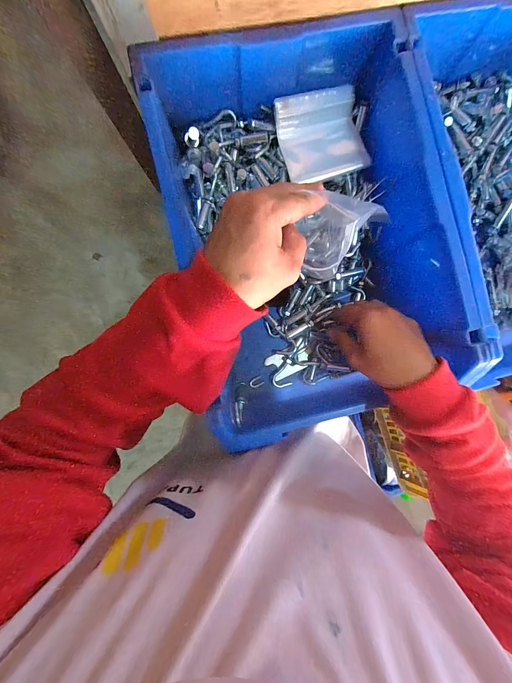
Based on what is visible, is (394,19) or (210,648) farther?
(394,19)

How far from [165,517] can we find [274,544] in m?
0.09

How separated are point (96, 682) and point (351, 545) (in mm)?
180

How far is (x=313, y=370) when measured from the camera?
1.373ft

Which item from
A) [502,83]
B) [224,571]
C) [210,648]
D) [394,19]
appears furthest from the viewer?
[502,83]

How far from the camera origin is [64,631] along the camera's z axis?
0.17 m

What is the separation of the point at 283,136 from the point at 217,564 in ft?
1.50

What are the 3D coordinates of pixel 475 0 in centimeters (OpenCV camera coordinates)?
(23.0, -35.6, 24.8)

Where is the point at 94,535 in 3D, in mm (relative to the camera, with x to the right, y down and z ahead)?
(-128, 154, 239)

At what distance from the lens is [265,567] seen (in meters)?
0.20

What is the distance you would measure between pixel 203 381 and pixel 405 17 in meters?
0.43

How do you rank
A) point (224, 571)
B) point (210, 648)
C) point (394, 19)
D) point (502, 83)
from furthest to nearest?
point (502, 83) → point (394, 19) → point (224, 571) → point (210, 648)

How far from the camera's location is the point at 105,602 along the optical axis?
18.3cm

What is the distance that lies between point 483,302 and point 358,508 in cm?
25.7

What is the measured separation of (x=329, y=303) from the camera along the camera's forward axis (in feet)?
1.37

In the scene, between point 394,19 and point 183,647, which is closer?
point 183,647

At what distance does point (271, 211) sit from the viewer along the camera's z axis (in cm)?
19.1

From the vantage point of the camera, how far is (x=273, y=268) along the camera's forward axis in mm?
211

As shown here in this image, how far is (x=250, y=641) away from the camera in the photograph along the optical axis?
0.543 ft

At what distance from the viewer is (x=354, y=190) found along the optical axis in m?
0.36

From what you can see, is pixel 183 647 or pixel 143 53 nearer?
pixel 183 647

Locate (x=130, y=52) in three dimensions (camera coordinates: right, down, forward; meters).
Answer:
(-0.123, -0.290, 0.263)

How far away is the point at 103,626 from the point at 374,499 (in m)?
0.29
